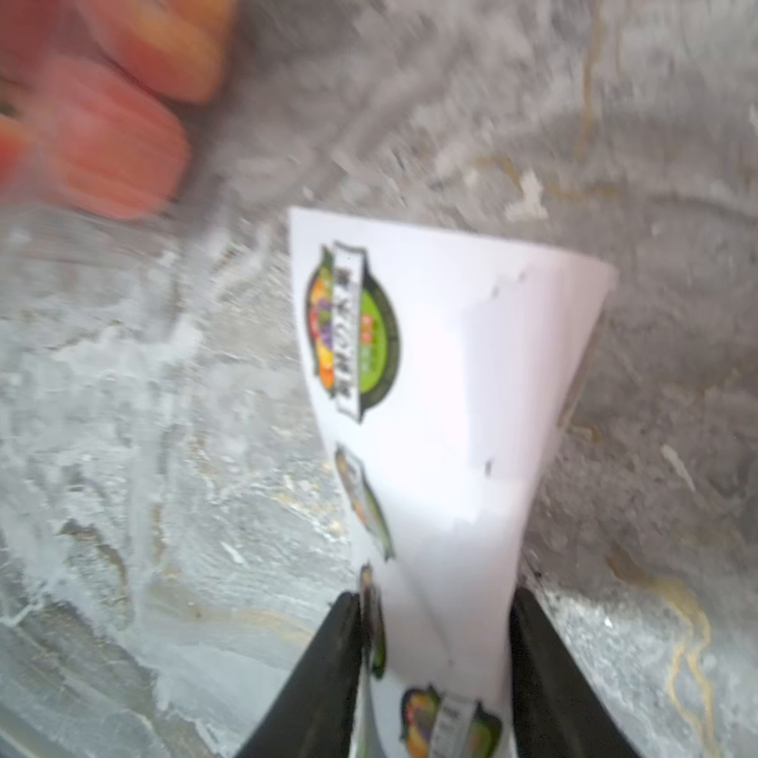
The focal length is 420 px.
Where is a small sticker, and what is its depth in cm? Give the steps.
Pixel: (451, 727)
Opposite edges: (403, 721), (499, 721)
Span in pixels = 499 - 403 = 96 px
Actual span ≈ 1.9 cm
Depth = focal length · actual span / span in pixels = 420 · 1.9 / 96 = 8.3 cm
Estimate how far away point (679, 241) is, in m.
0.118
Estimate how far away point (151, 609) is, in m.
0.181
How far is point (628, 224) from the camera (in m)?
0.122
